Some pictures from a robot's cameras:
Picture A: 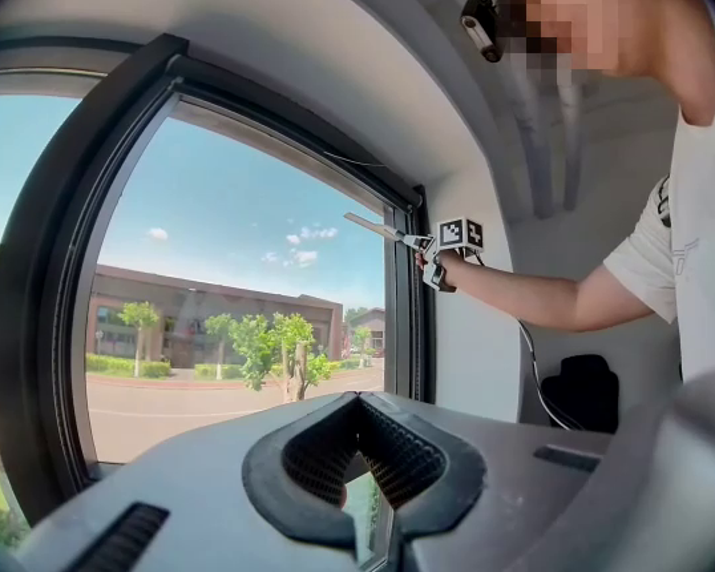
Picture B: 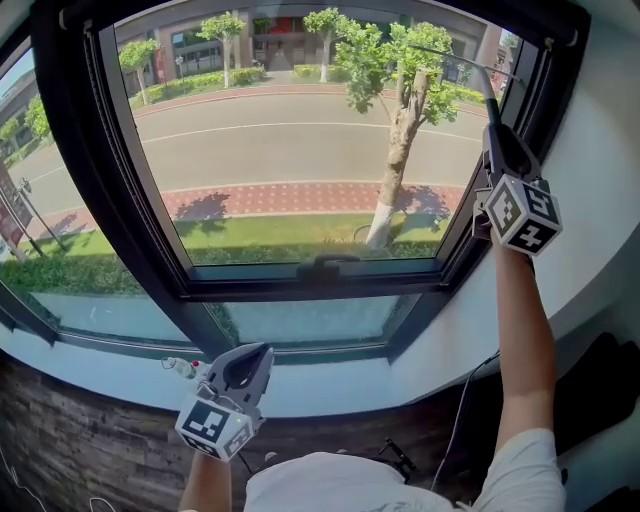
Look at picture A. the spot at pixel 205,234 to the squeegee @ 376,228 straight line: 17.9 inches.
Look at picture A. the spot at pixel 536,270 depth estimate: 46.0 inches.
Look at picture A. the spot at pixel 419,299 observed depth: 25.5 inches.
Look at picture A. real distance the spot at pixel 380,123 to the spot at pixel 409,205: 12.0 inches.
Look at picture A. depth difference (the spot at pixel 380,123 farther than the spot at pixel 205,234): 5.9 inches.
